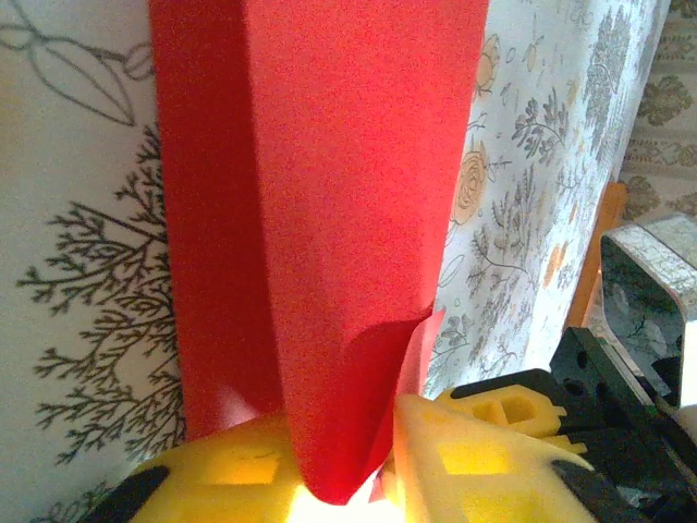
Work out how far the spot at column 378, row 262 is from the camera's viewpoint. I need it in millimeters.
I'd estimate 98mm.
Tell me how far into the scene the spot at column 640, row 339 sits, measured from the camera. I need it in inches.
The camera is 4.9in from the spot at column 640, row 339.
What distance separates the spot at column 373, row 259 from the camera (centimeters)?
It's 9.6cm away.
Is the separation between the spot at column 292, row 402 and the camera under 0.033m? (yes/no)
no
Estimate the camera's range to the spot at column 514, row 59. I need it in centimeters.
About 15.3cm from the camera.
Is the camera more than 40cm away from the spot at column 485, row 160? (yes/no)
no
